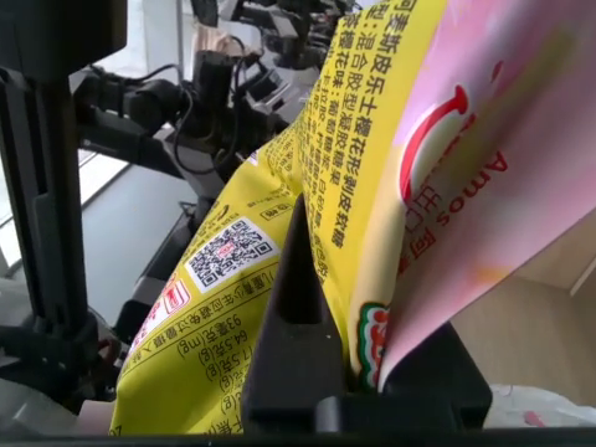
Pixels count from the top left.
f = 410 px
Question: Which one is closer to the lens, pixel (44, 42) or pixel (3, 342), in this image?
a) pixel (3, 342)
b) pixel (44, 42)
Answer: b) pixel (44, 42)

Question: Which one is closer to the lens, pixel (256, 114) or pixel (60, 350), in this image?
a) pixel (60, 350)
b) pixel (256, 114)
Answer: a) pixel (60, 350)

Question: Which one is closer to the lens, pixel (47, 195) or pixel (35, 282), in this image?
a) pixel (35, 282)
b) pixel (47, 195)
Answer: b) pixel (47, 195)

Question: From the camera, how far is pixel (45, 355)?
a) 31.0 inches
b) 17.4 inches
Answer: b) 17.4 inches

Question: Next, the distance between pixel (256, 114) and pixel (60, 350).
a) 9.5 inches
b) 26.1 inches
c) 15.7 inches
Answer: c) 15.7 inches

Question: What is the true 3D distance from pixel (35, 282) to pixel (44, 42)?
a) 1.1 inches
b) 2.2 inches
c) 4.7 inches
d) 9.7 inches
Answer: d) 9.7 inches

